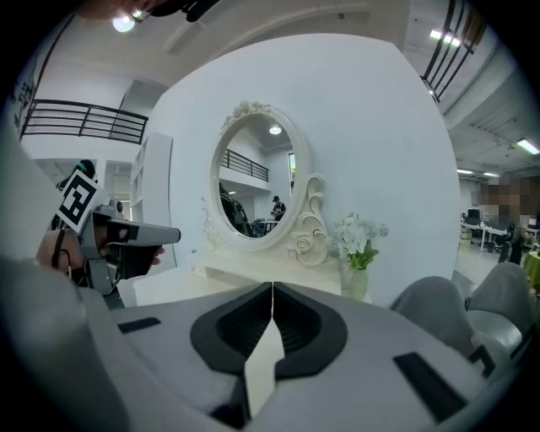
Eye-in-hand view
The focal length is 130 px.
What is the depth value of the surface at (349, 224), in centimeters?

Approx. 29.7 centimeters.

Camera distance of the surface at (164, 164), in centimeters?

Approx. 94.1 centimeters.

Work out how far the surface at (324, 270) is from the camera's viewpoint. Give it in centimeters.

Approx. 40.0 centimeters.

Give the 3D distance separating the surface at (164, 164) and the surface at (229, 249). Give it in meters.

Approx. 1.087 meters.

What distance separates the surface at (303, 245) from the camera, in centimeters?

Approx. 41.4 centimeters.

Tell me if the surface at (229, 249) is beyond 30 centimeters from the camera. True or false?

True.

